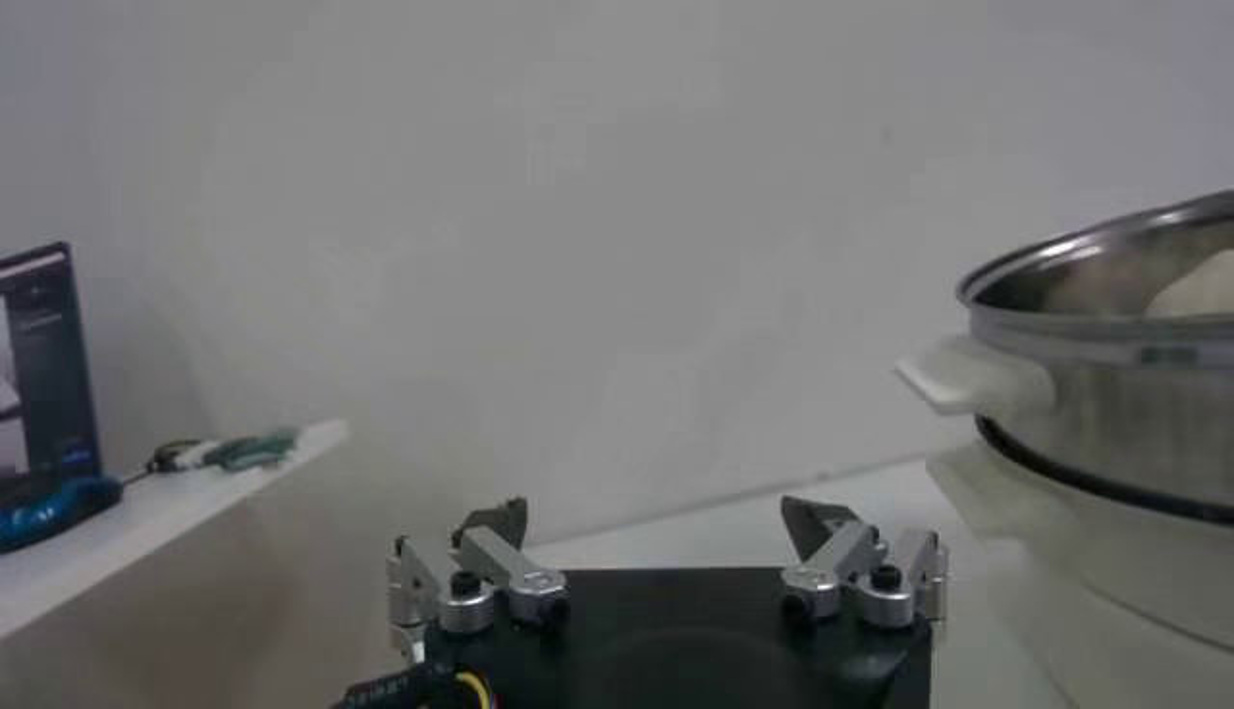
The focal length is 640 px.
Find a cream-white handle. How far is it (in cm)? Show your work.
Pixel: (970, 380)
Endpoints: (897, 373), (1051, 379)
Size in the image = √((1051 - 897)² + (379 - 373)²) = 154 px
Physical size ≈ 7.1 cm
Depth = focal length · physical size / size in the image = 640 · 7.1 / 154 = 29.5 cm
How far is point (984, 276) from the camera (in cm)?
36.1
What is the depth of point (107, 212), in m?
0.703
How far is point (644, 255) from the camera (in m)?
0.643
